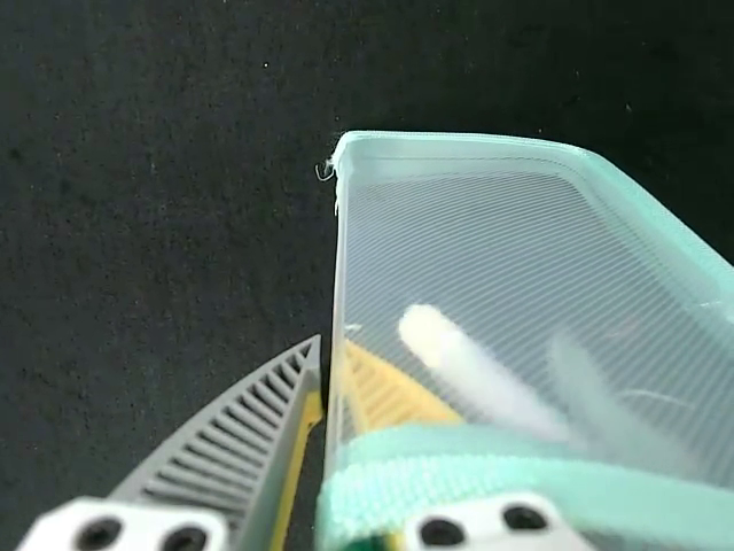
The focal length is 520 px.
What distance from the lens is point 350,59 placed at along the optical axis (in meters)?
0.244

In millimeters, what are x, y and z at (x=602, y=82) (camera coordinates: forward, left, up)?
(243, -115, 86)

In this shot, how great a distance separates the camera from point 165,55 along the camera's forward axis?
247 millimetres

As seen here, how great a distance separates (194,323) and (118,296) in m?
0.040

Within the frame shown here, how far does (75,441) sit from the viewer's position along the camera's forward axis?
0.904 ft

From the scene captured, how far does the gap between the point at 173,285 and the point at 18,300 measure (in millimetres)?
82

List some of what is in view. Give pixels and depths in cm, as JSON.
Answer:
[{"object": "pouch", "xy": [493, 264], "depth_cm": 19.8}]

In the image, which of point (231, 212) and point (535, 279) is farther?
point (231, 212)

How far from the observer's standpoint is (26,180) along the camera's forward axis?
260 mm

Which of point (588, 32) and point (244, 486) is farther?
point (588, 32)

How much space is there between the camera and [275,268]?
0.260 metres

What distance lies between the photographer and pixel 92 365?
0.884ft

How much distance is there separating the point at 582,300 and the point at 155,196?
0.648 ft

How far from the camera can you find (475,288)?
0.636 feet

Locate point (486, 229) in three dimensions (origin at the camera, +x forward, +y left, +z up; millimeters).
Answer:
(208, -53, 16)

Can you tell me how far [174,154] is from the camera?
0.253 meters

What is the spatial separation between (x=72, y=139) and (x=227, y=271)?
0.098 meters

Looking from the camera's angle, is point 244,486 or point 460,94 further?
point 460,94
